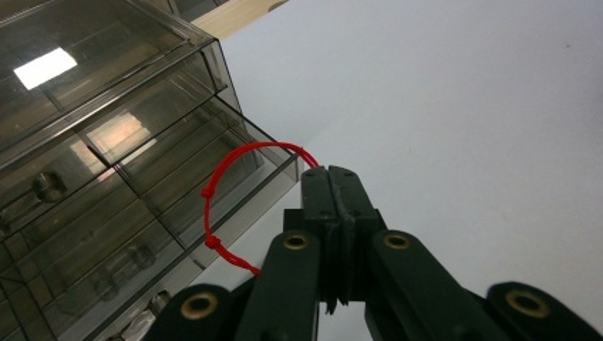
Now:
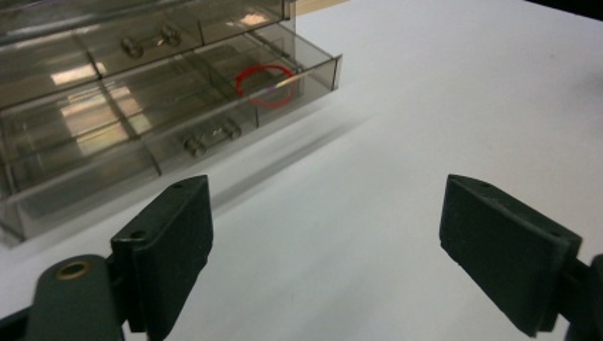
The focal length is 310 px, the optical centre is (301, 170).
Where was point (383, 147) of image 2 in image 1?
hidden
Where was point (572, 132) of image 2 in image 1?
[602, 174]
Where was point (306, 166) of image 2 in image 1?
hidden
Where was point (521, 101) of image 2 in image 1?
[534, 130]
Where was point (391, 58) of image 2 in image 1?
[371, 81]
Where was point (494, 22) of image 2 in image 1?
[491, 0]
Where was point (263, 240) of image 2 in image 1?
out of view
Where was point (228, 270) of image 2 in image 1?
out of view
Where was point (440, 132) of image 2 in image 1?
[439, 199]
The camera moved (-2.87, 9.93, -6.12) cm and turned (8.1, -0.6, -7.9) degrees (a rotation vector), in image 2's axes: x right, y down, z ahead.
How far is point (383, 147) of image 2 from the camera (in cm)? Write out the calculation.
Same point in image 1: hidden, so can't triangulate
Depth: about 26.3 cm
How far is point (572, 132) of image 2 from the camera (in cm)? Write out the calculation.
Same point in image 1: (602, 174)
Lens distortion: small
Without the rotation = (602, 174) rotated by (-8.1, 0.6, 7.9) degrees = (608, 262)
Shift in y = 262 - 132 = 130 px
Pixels from centre = 262 - 170 = 92 px
Depth = (focal length * move down - pixels from centre * move ahead) / shift = (310 * 9.93 - 92 * (-6.12)) / 130 = (3078.3 - (-563.04)) / 130 = 3641.34 / 130 = 28.0 cm
